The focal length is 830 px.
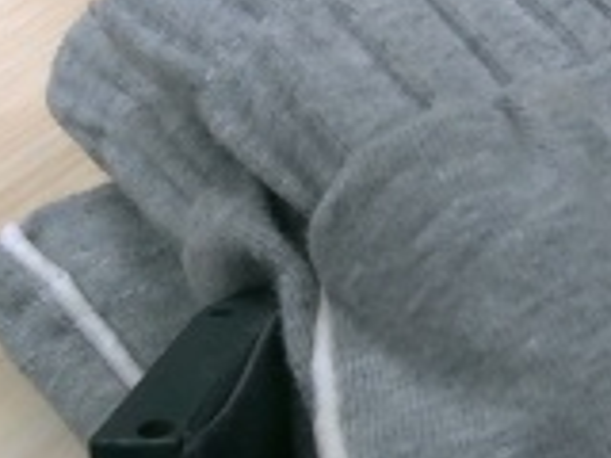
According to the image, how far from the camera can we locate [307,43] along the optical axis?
0.093 m

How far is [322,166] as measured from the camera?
87 millimetres

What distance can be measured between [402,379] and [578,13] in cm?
5.2

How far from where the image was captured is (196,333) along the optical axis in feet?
0.279

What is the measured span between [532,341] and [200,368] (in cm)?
3.1

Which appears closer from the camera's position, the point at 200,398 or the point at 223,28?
the point at 200,398

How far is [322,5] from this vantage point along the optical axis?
9.8 centimetres

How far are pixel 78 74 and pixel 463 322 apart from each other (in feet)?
0.184

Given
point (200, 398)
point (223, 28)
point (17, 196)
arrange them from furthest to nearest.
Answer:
point (17, 196) > point (223, 28) > point (200, 398)

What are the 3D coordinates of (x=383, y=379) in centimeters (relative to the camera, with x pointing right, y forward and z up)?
(0.8, 7.9, -1.4)

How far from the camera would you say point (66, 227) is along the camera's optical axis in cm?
10.8

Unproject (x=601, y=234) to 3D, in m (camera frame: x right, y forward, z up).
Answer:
(0.031, 0.082, 0.000)

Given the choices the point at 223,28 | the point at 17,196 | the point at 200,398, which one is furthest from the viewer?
the point at 17,196

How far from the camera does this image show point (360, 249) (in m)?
0.082

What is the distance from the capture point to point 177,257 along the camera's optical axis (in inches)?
4.09

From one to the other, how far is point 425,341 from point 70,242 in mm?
49

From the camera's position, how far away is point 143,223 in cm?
10.7

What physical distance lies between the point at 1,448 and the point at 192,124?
0.059 meters

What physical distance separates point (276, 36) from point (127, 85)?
0.065 feet

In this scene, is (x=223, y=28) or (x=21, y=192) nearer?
(x=223, y=28)

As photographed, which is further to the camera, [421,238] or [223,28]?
[223,28]

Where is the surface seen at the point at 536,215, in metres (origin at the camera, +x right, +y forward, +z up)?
(0.023, 0.081, 0.001)

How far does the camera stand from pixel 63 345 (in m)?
0.102
